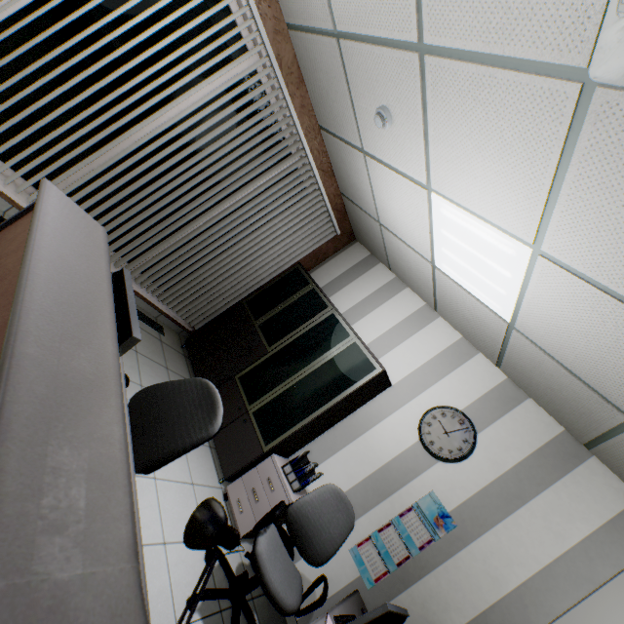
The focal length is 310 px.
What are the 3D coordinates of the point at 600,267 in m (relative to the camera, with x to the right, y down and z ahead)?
(1.56, -0.24, 1.69)

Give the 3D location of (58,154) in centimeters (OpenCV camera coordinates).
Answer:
(-250, -155, 308)

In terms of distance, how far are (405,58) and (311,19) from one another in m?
1.22

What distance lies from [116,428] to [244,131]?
3762mm

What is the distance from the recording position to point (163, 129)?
3062 mm

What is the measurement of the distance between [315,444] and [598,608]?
267 centimetres

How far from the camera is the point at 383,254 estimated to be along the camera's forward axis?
463 cm

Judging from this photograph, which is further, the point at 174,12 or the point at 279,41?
the point at 279,41

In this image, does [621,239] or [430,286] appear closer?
[621,239]

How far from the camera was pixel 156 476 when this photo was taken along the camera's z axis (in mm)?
2670

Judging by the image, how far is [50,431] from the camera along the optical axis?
0.71m

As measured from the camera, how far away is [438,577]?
2.82 meters

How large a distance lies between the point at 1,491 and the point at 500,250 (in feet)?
8.96

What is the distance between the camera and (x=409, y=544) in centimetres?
301

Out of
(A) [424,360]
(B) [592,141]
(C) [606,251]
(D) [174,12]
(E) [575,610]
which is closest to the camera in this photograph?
(B) [592,141]

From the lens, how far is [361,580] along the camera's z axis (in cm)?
300

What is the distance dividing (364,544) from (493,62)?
3.91 m

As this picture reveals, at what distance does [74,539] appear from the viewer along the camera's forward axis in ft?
2.02

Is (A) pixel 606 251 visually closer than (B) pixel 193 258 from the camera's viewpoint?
Yes

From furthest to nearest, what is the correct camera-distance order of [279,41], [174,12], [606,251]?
1. [279,41]
2. [174,12]
3. [606,251]

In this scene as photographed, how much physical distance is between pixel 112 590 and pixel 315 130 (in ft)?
14.3

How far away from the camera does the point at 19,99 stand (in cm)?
250

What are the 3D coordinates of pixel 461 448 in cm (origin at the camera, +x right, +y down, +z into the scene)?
(155, 142, 323)
